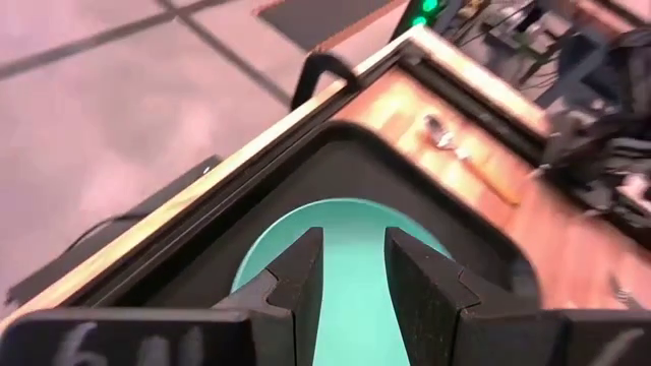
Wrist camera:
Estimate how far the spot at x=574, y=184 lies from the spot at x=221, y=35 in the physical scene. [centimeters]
I'd say 182.4 cm.
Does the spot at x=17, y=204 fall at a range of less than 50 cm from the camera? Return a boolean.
false
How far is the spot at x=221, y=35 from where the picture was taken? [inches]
It's about 71.6 in away.
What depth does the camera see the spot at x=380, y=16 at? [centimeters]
Around 236.9 cm.
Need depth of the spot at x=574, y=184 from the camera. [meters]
Close to 0.544 m.
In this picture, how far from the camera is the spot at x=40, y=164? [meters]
It's 1.191 m away.
